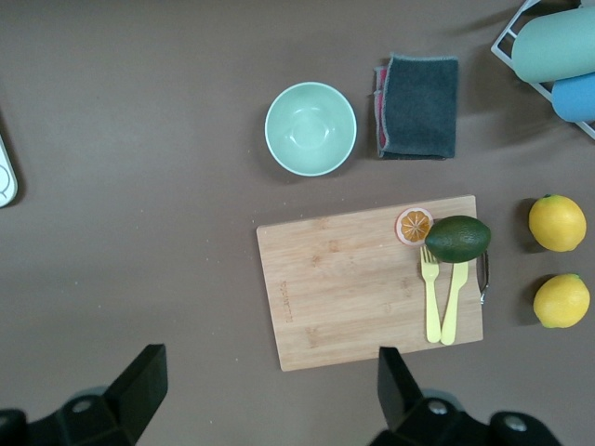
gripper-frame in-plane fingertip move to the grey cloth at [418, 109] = 18.1 cm to the right; 18.1 cm up
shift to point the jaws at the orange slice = 18.4 cm to the right; 1.9 cm up
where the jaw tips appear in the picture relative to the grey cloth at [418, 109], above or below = below
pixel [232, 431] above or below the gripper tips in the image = below
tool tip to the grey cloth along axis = 35.9 cm
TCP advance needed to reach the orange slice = 37.1 cm
